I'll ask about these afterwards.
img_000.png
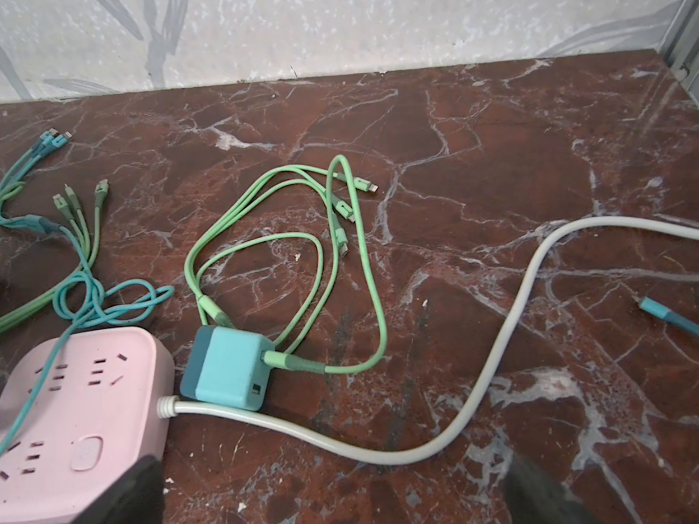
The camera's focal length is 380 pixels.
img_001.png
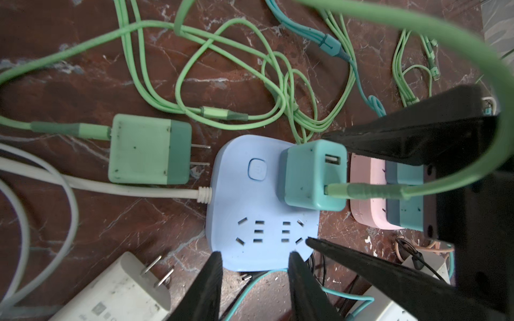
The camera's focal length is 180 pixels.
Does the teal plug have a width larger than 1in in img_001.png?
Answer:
yes
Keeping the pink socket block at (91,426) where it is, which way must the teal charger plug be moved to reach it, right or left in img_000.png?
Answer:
left
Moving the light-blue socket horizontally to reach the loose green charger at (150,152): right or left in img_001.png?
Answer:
left
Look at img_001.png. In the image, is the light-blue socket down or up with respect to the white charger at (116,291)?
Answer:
up
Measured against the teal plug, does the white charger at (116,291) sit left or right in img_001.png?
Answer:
left
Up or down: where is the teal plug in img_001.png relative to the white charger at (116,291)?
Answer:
up
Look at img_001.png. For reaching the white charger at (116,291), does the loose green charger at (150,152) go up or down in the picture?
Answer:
down
